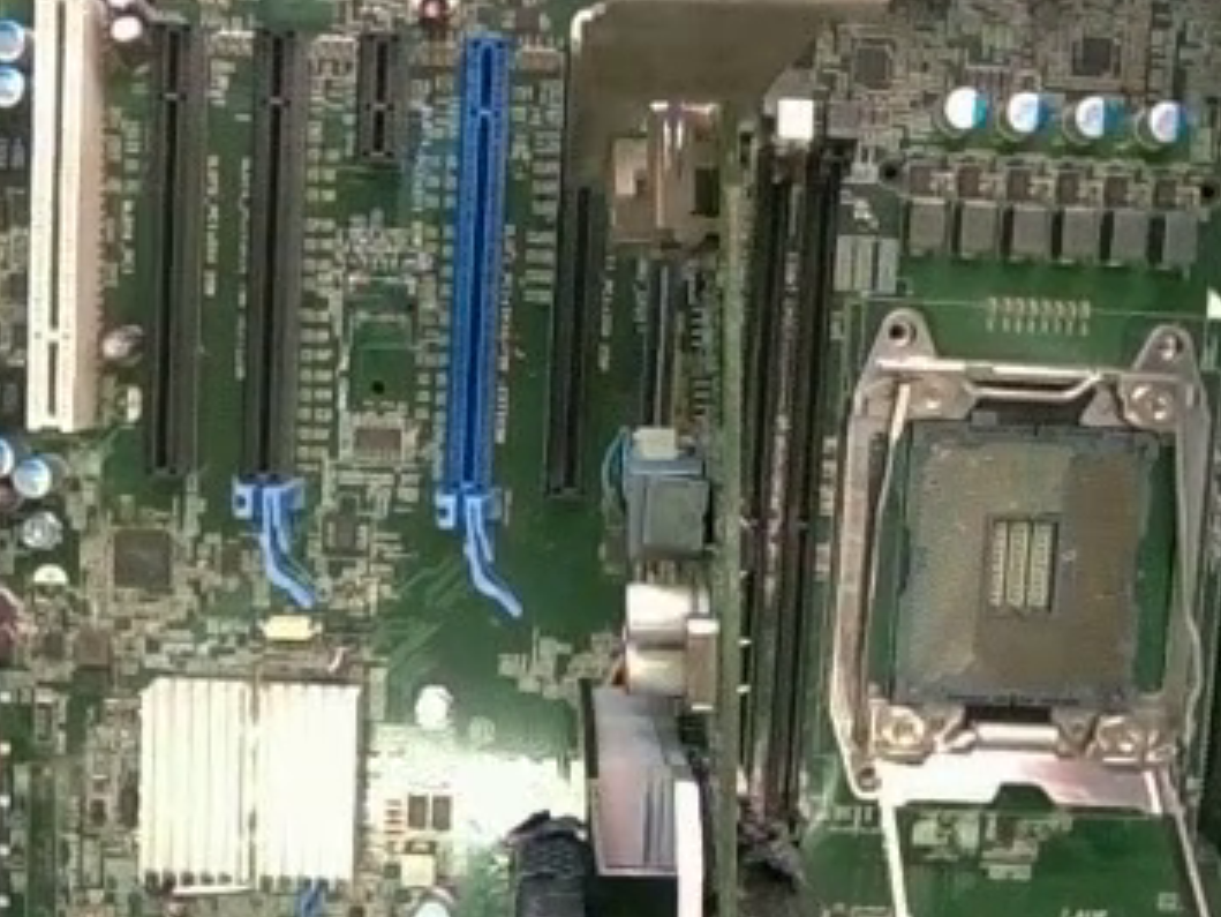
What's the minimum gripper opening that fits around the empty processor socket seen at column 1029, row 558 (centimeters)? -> 5.0 cm
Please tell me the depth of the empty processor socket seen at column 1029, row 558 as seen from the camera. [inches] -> 11.2 in
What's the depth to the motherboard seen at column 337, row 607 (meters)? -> 0.283 m
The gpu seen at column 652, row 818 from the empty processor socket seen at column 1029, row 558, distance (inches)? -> 6.7 in
